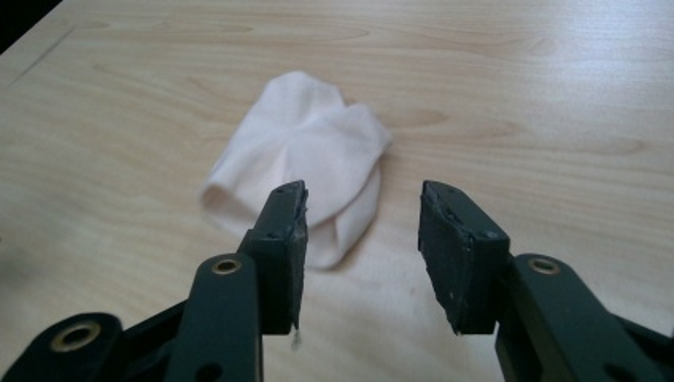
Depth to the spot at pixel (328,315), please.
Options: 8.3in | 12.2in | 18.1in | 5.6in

5.6in

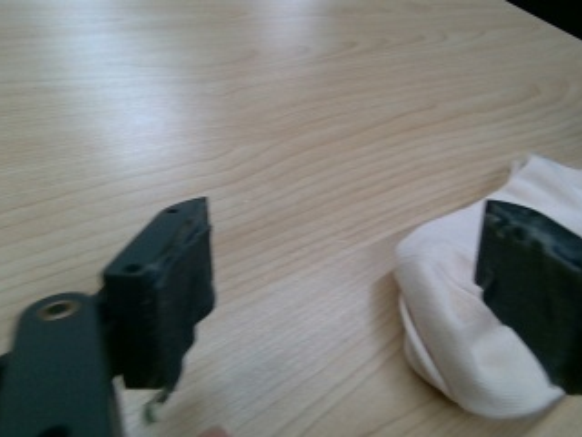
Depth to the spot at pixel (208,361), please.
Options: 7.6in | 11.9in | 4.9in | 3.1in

4.9in

